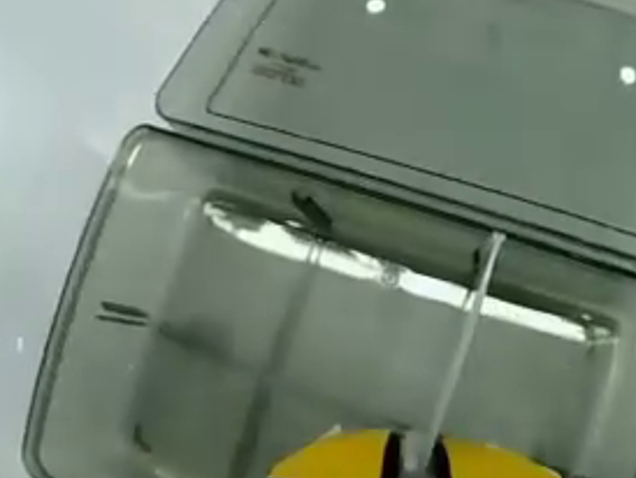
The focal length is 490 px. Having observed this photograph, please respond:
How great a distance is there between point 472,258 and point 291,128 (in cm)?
6.4

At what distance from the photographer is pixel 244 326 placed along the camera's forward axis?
0.535 feet

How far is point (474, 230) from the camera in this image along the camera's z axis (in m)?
0.117

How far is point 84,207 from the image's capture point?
0.197 meters

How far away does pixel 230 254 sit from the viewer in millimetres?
171

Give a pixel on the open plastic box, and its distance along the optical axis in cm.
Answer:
[87,323], 14.0 cm

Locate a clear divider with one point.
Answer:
(463,342)

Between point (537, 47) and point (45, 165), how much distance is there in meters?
0.217

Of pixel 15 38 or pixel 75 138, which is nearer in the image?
pixel 75 138

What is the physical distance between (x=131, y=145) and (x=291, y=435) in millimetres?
102

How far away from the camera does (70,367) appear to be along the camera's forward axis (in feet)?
0.446

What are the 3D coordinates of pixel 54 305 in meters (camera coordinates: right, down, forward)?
(-0.116, 0.029, 0.191)

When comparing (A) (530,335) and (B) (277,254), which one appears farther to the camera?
(B) (277,254)

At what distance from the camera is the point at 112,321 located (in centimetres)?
15.1

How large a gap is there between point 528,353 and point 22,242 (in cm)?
21.9

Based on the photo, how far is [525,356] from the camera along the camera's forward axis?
0.447 feet

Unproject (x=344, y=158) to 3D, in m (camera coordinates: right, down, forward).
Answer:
(0.007, -0.021, 0.129)

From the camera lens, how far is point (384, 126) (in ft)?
0.444

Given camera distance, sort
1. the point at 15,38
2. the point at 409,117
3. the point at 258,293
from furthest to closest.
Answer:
the point at 15,38 → the point at 258,293 → the point at 409,117
